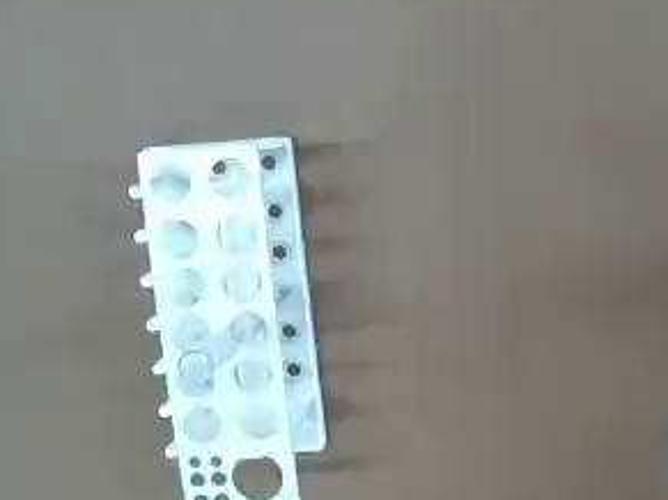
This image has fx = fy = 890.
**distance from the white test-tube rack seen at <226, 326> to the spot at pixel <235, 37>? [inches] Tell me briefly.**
Approximately 7.7 inches.

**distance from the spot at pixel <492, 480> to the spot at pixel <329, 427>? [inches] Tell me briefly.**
Approximately 4.8 inches.

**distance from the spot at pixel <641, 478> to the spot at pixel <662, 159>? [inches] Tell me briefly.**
Approximately 8.9 inches.

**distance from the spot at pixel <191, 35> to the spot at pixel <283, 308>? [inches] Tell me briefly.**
Approximately 7.5 inches.

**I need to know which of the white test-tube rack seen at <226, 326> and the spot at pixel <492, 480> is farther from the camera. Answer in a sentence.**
The more distant is the spot at pixel <492, 480>.

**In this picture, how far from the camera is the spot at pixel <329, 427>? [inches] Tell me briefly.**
Close to 25.2 inches.

